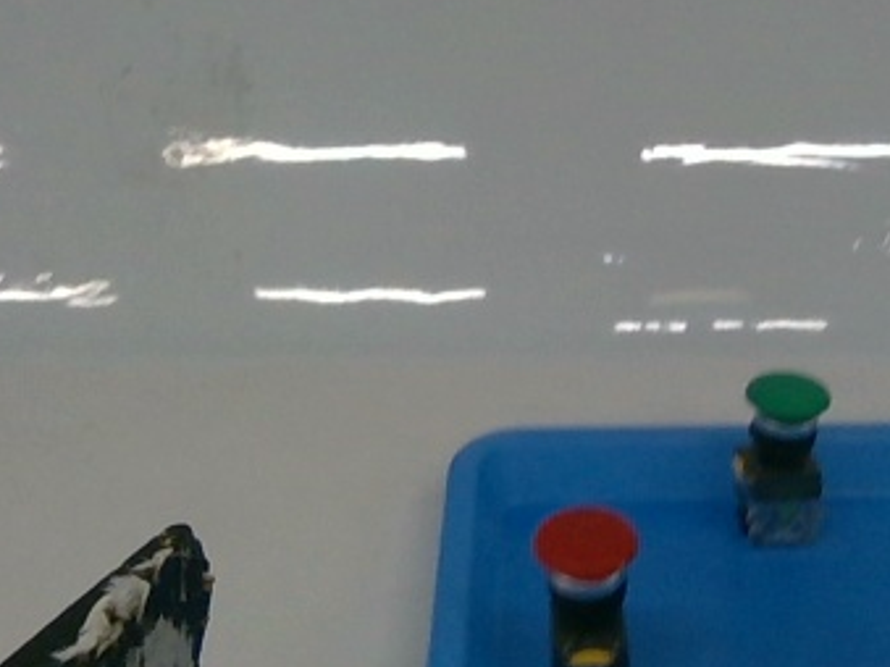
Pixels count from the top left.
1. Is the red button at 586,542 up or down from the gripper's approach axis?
down
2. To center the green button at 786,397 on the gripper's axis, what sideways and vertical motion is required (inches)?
3.7 in right and 8.0 in down
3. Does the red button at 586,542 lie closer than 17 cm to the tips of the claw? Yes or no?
no
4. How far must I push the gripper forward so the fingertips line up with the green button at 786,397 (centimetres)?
31.3 cm
